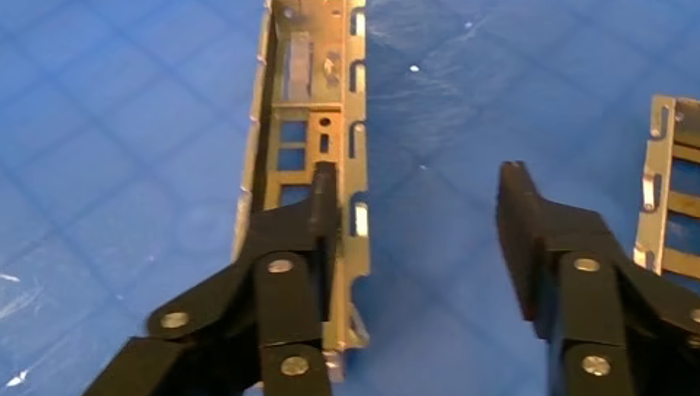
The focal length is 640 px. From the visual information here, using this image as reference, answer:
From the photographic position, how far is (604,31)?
0.775 feet

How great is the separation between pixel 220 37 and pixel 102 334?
0.391ft

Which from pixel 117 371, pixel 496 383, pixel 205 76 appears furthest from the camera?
pixel 205 76

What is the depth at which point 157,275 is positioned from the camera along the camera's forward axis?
190mm

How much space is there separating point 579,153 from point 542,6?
0.07 m

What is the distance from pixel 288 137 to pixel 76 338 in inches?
3.35

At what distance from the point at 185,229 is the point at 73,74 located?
0.276ft

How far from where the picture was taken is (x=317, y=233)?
0.13 meters

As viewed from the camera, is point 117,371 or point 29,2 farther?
point 29,2

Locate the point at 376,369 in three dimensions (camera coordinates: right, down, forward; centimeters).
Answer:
(0.7, 4.6, 17.2)

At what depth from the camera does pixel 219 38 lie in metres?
0.24

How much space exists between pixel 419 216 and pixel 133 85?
116mm

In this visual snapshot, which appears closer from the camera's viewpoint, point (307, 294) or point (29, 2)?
point (307, 294)

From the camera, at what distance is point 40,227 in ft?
0.66

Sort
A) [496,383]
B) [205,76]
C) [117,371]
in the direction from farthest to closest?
[205,76], [496,383], [117,371]

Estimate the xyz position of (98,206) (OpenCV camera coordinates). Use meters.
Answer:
(-0.079, 0.002, 0.205)

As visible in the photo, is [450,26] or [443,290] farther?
[450,26]

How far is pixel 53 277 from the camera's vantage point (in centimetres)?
19.3

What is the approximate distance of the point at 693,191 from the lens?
19.2 cm

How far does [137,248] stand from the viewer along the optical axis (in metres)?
0.20

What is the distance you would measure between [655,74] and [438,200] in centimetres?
9.7

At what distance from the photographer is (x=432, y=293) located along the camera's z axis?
18.3 centimetres

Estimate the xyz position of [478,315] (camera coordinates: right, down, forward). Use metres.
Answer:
(0.036, 0.033, 0.178)
